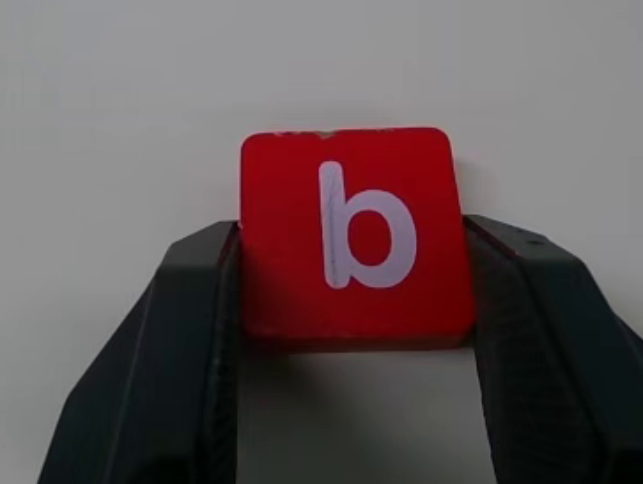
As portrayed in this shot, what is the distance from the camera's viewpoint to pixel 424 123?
0.112 metres

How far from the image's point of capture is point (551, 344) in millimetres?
70

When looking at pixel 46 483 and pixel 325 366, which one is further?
pixel 325 366

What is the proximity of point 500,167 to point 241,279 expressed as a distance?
4.6cm

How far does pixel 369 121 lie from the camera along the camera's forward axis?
0.113 metres

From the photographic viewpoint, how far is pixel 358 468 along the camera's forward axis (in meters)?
0.097

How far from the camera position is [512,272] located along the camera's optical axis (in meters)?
0.081

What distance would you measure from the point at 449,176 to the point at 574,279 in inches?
0.98

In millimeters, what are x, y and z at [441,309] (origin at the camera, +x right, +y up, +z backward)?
(15, -8, -92)

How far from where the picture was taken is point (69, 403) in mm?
66

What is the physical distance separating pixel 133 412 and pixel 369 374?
4.7cm

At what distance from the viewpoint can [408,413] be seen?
3.98 inches

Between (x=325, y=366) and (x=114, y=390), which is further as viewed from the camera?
(x=325, y=366)

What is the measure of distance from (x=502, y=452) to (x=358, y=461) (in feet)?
0.062

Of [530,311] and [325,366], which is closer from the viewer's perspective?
[530,311]

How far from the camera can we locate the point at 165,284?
0.077 m

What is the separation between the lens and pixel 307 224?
93 mm

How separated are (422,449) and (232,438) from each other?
2.9 centimetres

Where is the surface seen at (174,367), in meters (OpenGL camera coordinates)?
(-0.014, -0.012, -0.066)

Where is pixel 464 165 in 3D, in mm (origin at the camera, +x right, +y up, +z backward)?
(22, 12, -111)
